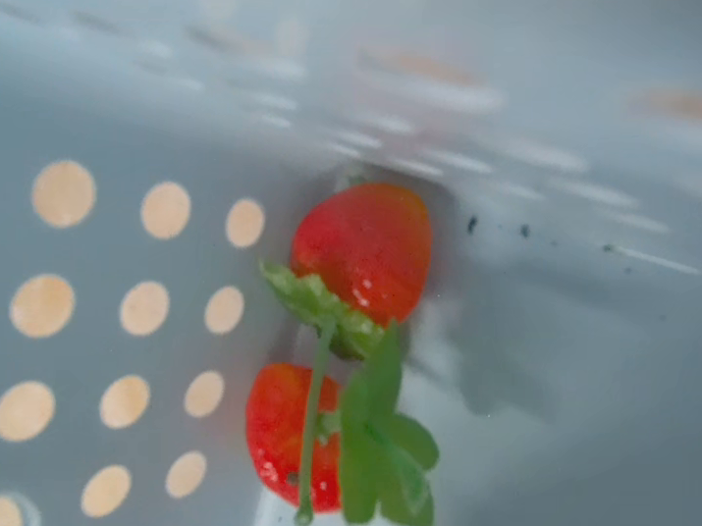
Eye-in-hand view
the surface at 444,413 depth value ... 11 centimetres
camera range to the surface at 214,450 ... 12 centimetres
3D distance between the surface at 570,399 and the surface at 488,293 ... 2 centimetres
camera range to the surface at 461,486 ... 11 centimetres
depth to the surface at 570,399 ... 10 centimetres
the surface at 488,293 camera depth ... 11 centimetres
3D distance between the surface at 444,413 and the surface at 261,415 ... 3 centimetres
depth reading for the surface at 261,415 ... 12 centimetres
